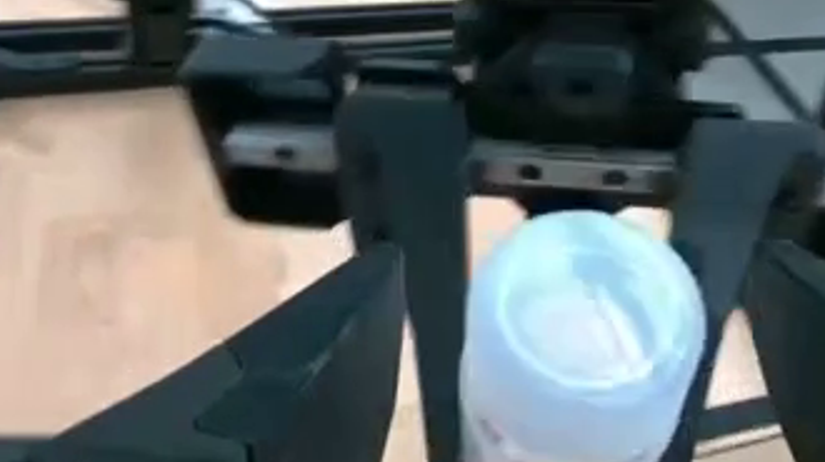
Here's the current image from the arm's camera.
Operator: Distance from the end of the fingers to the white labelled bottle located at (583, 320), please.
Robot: About 7 millimetres.
